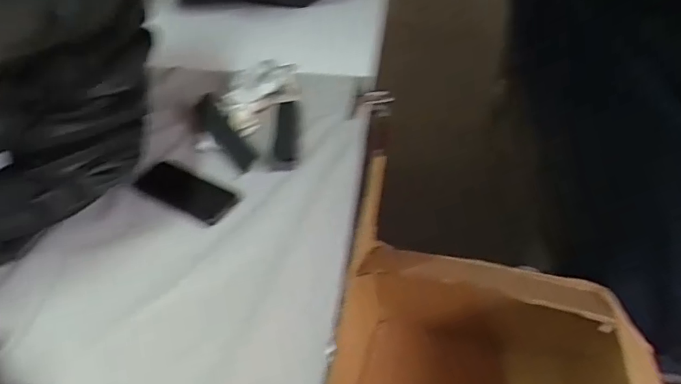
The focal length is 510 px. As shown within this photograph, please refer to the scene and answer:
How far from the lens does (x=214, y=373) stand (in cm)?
55.7

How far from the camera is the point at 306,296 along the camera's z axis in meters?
0.625

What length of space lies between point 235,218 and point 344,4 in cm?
72.9

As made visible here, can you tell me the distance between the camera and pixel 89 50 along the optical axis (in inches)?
29.02

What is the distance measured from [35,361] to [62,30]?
43.5 cm

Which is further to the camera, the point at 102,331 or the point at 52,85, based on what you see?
the point at 52,85

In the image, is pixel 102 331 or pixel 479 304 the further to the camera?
pixel 479 304

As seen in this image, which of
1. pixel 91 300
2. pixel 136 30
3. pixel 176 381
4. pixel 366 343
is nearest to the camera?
pixel 176 381

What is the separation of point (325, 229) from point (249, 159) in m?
0.204

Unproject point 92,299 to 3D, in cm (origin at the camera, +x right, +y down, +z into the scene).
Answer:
(-30.8, 13.3, 63.9)

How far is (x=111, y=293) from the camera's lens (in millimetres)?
639

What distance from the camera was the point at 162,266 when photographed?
2.159ft

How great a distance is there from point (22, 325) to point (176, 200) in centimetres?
27.2

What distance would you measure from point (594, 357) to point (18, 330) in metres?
0.797

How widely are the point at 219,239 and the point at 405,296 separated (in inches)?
18.83

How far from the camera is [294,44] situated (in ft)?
3.941

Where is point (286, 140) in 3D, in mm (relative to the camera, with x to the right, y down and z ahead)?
(-90, -86, 858)

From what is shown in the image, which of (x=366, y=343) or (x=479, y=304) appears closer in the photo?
(x=479, y=304)

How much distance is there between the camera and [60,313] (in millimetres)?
627

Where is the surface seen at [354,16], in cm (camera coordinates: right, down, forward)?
(3.3, -41.4, 120.9)

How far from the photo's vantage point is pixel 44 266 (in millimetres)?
684

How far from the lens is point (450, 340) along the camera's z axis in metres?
1.010

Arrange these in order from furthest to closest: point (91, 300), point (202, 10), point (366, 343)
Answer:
point (202, 10), point (366, 343), point (91, 300)
